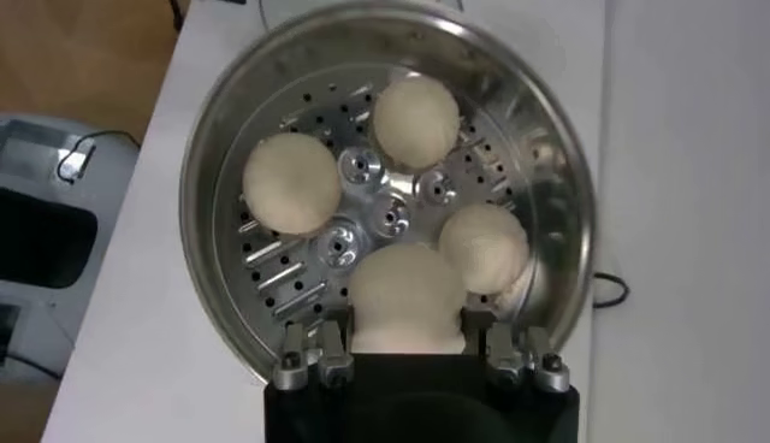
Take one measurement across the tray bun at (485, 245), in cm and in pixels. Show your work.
Physical size ≈ 7.1 cm
Opposite edges: (461, 210), (512, 284)
Size in pixels = √((512 − 461)² + (284 − 210)²) = 90 px
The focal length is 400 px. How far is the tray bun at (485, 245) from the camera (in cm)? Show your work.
Depth = focal length × physical size ÷ size in pixels = 400 × 7.1 ÷ 90 = 31.6 cm
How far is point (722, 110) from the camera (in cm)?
62.8
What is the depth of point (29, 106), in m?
1.070
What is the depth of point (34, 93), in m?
1.078
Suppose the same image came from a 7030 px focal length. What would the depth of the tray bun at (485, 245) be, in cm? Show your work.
Depth = focal length × physical size ÷ size in pixels = 7030 × 7.1 ÷ 90 = 554.6 cm
